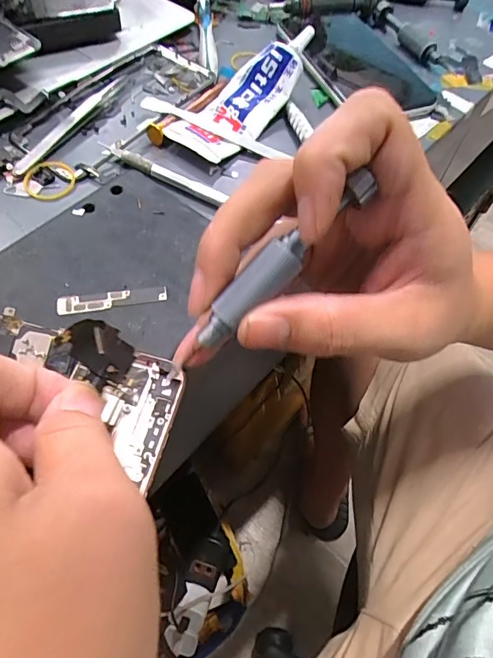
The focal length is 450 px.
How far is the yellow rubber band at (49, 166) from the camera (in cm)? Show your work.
Endpoints: (22, 181), (76, 181)
True span ≈ 3.3 cm
Apparent span = 76 − 22 = 54 px
Depth = focal length × true span ÷ apparent span = 450 × 3.3 ÷ 54 = 27.5 cm
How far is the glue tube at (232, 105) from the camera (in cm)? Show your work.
Endpoints: (174, 141), (313, 28)
True span ≈ 12.7 cm
Apparent span = √((313 − 174)² + (141 − 28)²) = 179 px
Depth = focal length × true span ÷ apparent span = 450 × 12.7 ÷ 179 = 31.9 cm
